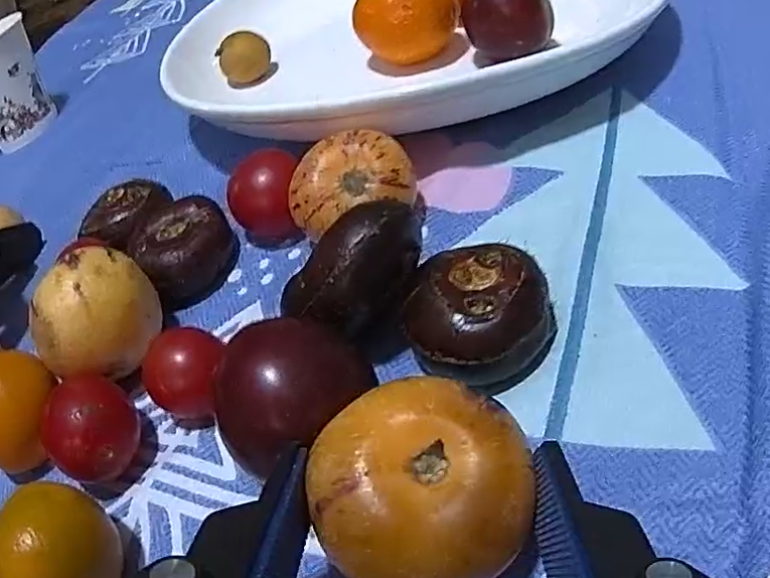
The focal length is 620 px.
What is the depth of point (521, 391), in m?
0.15
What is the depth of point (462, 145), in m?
0.23
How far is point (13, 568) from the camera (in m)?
0.11
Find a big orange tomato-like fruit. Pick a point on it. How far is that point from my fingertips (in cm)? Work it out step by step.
Where the fingertips would meet: at (429, 473), depth ≈ 12.9 cm
Big orange tomato-like fruit: at (421, 486), depth ≈ 10.3 cm
Ahead = object depth - fingertip depth = 10.3 - 12.9 = -2.6 cm
Right of the fingertips ≈ -0.2 cm
Down from the fingertips ≈ -0.5 cm
Distance = √(ahead² + right² + down²) = √((-2.6)² + (-0.2)² + (-0.5)²) = 2.7 cm
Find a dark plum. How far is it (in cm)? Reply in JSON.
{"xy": [506, 18], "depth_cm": 22.5}
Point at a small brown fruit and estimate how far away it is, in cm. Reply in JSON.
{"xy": [245, 55], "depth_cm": 27.8}
